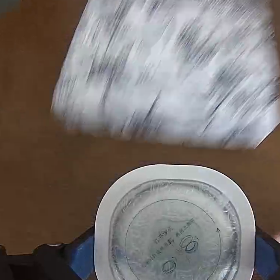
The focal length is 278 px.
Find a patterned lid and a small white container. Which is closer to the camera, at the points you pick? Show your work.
Patterned lid: pixel (168, 40), depth ≈ 19.2 cm
Small white container: pixel (174, 236), depth ≈ 12.5 cm
Depths: 12.5 < 19.2
Closer to the camera: small white container
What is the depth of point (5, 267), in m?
0.076
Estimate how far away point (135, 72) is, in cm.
18.2
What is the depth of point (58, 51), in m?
0.226
